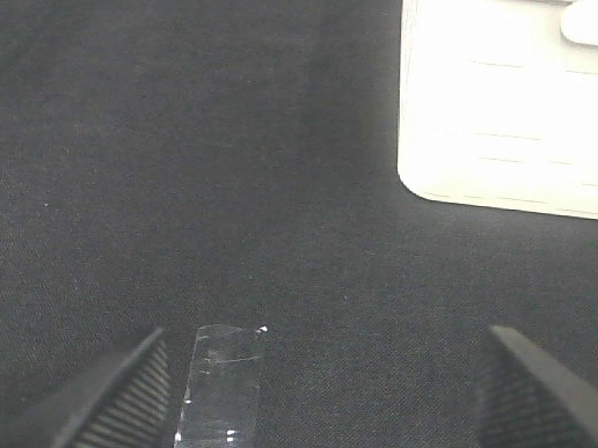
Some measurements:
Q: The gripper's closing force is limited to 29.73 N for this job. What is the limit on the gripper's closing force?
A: 29.73 N
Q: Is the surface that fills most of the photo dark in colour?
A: Yes, it is dark.
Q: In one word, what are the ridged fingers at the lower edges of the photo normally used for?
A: Gripping
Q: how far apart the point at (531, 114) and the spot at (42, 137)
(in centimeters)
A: 37.9 centimetres
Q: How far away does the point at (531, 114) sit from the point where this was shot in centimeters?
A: 36.4 centimetres
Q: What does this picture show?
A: A dark cloth surface with a clear, shiny rectangular item near the bottom, part of a white object with a rounded corner at the upper right, and two blurry ridged gripper fingers at the lower edges.
